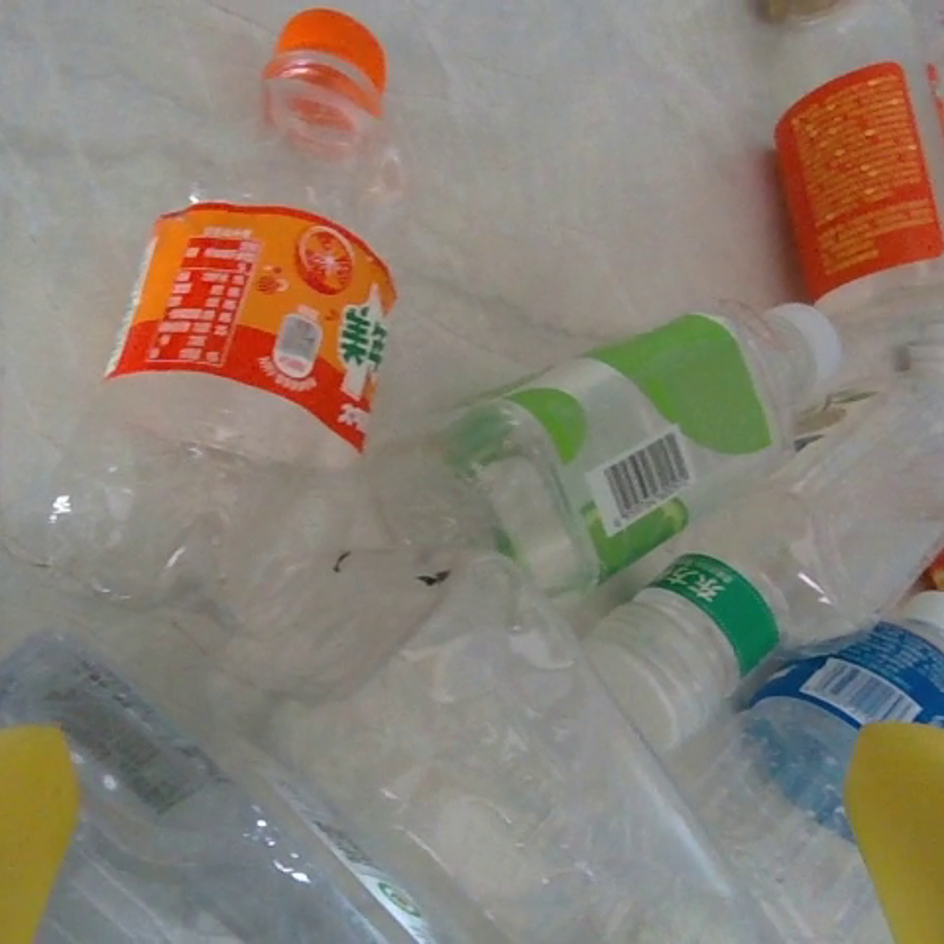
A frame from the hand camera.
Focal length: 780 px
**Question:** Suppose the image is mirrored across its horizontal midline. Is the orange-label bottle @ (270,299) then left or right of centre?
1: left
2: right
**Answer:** 1

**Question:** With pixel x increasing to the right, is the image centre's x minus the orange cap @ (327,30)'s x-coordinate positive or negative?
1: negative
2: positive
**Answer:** 2

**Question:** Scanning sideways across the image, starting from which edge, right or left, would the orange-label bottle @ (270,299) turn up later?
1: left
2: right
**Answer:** 2

